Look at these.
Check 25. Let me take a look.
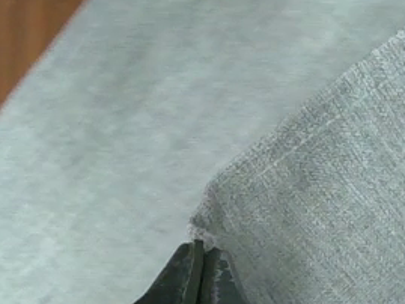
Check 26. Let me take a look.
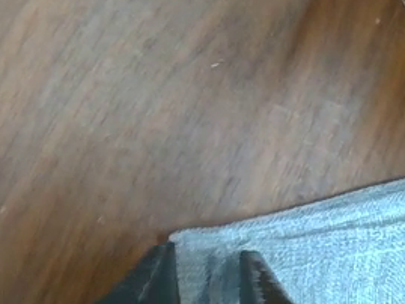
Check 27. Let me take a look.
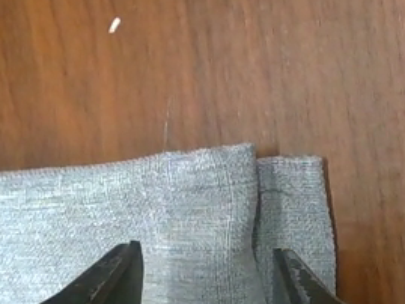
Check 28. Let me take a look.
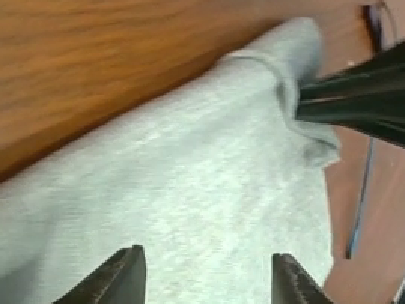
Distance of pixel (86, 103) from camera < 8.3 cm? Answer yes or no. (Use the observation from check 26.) No
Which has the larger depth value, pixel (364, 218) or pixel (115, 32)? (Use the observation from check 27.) pixel (115, 32)
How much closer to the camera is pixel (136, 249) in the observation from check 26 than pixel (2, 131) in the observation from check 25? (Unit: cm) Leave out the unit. 8.5
